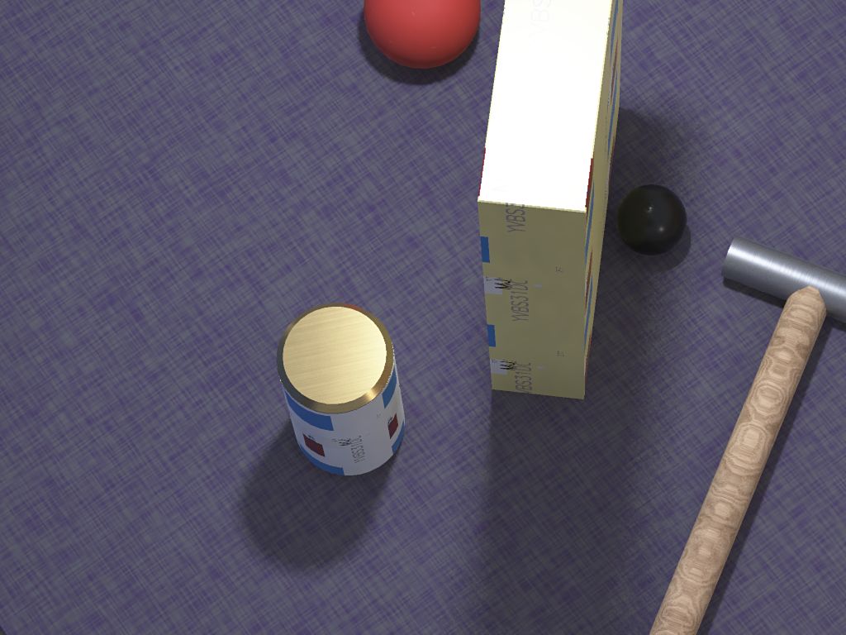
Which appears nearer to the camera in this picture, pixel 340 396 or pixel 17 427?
pixel 340 396

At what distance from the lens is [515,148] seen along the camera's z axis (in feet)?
4.843

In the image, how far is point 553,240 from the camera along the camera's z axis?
1502 mm

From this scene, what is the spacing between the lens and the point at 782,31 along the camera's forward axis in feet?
5.938

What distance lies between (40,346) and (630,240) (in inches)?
14.32

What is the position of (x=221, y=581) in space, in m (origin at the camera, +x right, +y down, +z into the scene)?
(-0.118, 0.155, 1.700)

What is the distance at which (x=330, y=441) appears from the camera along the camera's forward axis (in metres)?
1.658

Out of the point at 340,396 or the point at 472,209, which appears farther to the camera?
the point at 472,209

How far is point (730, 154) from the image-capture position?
5.846 feet

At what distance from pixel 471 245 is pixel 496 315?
15.9 cm

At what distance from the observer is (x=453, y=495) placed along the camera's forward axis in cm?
171.2

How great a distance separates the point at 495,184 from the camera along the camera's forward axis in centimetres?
147.0

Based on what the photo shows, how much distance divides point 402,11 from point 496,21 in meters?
0.087

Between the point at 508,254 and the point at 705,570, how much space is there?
25.2cm

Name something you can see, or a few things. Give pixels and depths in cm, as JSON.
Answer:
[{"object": "box", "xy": [548, 189], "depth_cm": 146.7}]

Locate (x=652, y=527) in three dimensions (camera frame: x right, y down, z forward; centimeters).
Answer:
(13.5, 12.3, 169.9)

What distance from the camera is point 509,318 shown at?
1.618 metres
